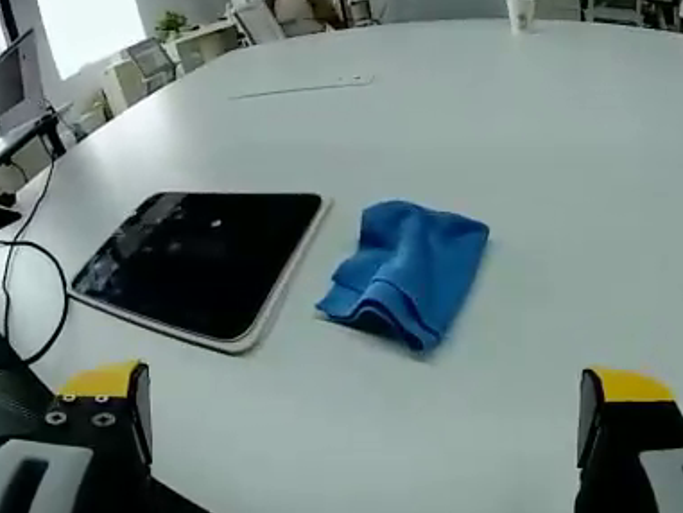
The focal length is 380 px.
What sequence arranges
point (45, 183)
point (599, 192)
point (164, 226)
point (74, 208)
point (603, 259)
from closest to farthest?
1. point (603, 259)
2. point (599, 192)
3. point (164, 226)
4. point (74, 208)
5. point (45, 183)

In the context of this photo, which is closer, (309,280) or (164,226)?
(309,280)

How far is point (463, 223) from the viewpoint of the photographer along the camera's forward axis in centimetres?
23.9

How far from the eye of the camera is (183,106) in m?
0.73

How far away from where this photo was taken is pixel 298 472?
16.0 centimetres

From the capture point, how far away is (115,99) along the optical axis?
368.3 cm

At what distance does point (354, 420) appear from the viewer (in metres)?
0.18

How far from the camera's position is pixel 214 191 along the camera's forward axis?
0.38 m

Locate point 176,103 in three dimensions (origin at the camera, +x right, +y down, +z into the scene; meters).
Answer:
(-0.399, -0.355, 0.785)

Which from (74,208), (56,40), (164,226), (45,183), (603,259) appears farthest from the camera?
(56,40)

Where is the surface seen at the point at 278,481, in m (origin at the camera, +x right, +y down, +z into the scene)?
(-0.030, 0.110, 0.158)

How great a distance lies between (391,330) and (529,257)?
10.5 centimetres

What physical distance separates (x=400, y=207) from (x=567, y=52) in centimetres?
60.0

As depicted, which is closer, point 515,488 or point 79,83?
point 515,488

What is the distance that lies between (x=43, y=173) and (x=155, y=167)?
463 mm

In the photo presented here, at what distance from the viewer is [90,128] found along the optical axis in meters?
3.81

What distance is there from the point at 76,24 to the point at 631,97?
543.0 centimetres

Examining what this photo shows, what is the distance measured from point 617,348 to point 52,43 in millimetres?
5368

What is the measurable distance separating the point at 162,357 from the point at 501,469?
0.21 metres

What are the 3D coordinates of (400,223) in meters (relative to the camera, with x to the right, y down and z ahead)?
(0.040, -0.022, 0.251)

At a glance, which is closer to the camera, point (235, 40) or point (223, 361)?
point (223, 361)

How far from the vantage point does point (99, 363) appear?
229 mm

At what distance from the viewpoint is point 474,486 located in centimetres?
13.8
